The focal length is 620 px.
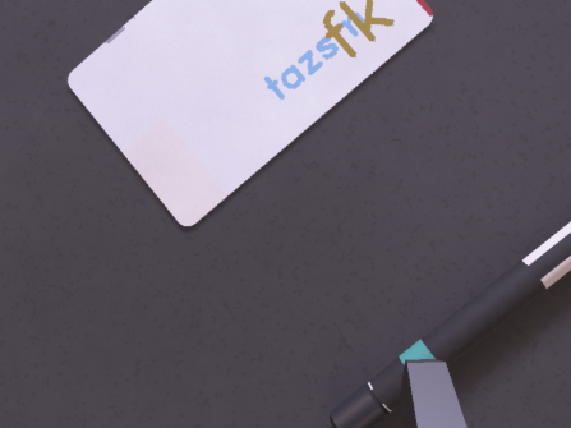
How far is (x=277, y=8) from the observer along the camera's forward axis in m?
0.164

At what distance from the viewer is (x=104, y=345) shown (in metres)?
0.168

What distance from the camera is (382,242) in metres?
0.158

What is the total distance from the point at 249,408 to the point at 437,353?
0.168 ft

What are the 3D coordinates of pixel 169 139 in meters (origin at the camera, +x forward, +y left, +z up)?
(0.167, 0.031, 0.020)

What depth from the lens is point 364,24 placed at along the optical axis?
160mm

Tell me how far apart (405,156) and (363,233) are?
0.074ft

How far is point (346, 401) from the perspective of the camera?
151mm

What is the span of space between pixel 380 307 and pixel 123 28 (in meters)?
0.101

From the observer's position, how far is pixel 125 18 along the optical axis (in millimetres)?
172

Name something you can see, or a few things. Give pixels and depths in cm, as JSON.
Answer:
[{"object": "card", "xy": [247, 54], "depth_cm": 16.5}]

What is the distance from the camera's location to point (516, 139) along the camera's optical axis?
0.504ft

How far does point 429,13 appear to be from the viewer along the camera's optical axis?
0.518ft

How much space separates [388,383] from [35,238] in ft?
0.336

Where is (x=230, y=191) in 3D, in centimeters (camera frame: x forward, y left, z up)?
(16.4, 1.4, 0.6)
